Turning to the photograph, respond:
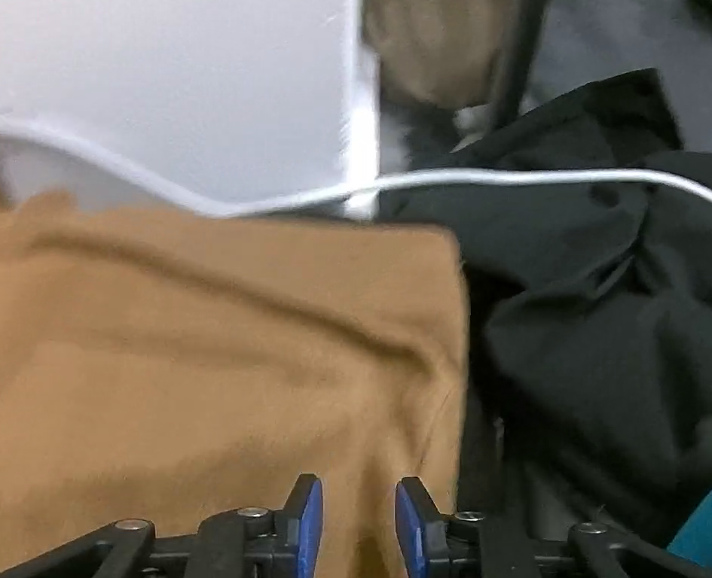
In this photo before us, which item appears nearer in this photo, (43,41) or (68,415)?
(68,415)

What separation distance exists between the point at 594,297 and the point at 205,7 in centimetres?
24.2

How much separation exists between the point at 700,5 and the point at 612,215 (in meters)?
0.200

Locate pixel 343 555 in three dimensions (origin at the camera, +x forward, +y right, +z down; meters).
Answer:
(0.179, -0.004, 0.091)

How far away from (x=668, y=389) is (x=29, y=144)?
0.360 meters

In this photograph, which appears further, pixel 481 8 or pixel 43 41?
pixel 481 8

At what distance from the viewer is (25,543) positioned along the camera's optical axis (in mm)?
155

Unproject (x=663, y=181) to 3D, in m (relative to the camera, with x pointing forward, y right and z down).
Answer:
(0.331, 0.202, -0.077)

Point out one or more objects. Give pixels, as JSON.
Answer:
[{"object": "smooth white cable", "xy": [525, 179]}]

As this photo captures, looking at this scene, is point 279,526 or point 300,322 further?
point 300,322

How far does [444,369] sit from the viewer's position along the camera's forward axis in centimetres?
21.7

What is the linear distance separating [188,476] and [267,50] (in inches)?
7.56

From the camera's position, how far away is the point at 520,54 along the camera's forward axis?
0.366 meters

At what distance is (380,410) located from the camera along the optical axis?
210 millimetres

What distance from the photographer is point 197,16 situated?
0.235 meters

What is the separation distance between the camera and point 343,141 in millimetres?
290

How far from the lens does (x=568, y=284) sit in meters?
0.277

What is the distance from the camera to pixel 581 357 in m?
0.263
